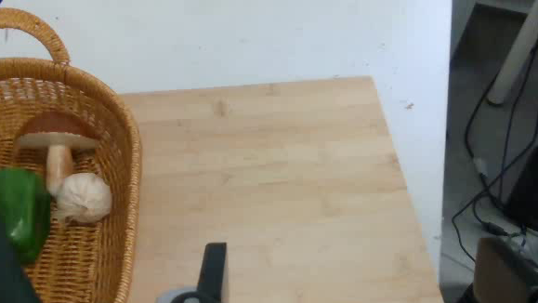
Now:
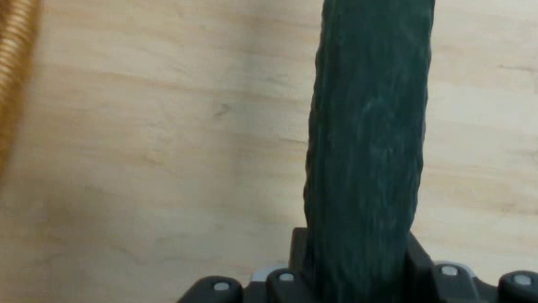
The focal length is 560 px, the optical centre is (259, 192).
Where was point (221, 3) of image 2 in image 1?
[212, 130]
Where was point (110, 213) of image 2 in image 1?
[185, 236]
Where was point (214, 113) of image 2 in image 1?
[223, 180]
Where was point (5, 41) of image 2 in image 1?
[134, 155]
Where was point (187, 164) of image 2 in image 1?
[217, 206]
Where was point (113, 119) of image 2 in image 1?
[174, 194]
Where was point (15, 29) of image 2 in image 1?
[136, 149]
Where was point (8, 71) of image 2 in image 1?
[138, 166]
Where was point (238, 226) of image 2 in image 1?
[250, 228]
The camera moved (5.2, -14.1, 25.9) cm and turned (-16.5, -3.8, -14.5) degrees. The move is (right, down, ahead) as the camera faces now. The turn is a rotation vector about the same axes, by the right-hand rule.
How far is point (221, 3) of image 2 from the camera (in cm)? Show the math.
Match in image 1: (212, 130)
Lens distortion: small
Without the rotation = (212, 130) rotated by (16.5, 3.8, 14.5) degrees = (287, -48)
Disparity in x = 287 − 221 = 66 px
Pixels from centre = 287 − 259 = 28 px
Depth = (focal length × move right − pixels from centre × move ahead) ÷ disparity = (560 × 5.2 − 28 × 25.9) ÷ 66 = (2912 − 725.2) ÷ 66 = 2186.8 ÷ 66 = 33.1 cm
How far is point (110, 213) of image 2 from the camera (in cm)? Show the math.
Match in image 1: (185, 236)
Lens distortion: small
Without the rotation = (185, 236) rotated by (16.5, 3.8, 14.5) degrees = (233, 59)
Disparity in y = 59 − 213 = -154 px
Pixels from centre = 59 − 192 = -133 px
Depth = (focal length × move down − pixels from centre × move ahead) ÷ disparity = (560 × (-14.1) − (-133) × 25.9) ÷ (-154) = (-7896 − (-3444.7)) ÷ (-154) = -4451.3 ÷ (-154) = 28.9 cm
